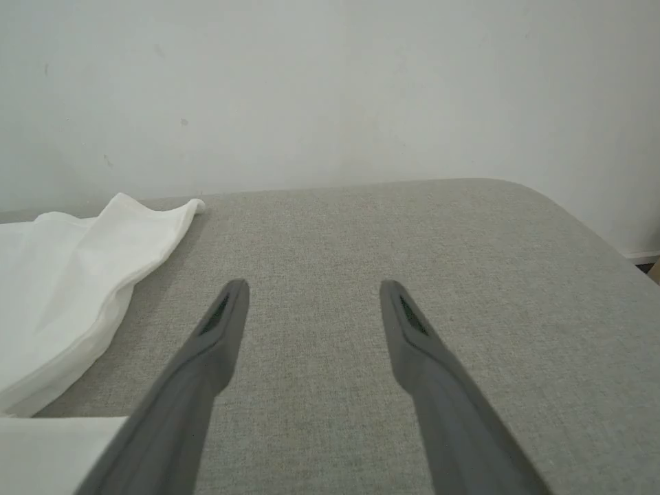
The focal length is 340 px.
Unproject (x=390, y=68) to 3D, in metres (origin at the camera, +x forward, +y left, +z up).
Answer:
(0.475, -0.081, 0.240)

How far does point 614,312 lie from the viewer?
0.772 feet

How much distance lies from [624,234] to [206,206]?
78.3 centimetres

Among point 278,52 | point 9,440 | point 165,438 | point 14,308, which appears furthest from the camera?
point 278,52

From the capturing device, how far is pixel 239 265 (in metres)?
0.265

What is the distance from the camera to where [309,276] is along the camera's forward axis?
0.255m

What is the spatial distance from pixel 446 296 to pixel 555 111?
45.1 cm

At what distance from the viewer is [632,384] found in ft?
0.607

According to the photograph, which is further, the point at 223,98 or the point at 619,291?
the point at 223,98

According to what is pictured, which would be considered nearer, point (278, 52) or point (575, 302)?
point (575, 302)

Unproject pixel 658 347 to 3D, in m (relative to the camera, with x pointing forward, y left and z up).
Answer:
(0.209, -0.207, -0.063)

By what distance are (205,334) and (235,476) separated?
10.0 centimetres

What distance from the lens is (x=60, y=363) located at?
162 millimetres

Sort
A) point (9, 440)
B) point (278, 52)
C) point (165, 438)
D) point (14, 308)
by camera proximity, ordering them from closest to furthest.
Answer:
point (165, 438)
point (9, 440)
point (14, 308)
point (278, 52)

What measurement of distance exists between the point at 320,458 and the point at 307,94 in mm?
455

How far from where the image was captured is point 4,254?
0.910 ft

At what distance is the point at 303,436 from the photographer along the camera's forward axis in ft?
0.510

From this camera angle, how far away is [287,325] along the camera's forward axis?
0.697 feet

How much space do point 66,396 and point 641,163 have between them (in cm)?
82.4

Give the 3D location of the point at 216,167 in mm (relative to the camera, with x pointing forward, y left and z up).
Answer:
(526, 175, 123)

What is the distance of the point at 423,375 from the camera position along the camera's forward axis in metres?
0.077

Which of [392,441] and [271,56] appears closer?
[392,441]

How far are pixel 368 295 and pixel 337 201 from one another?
156 millimetres
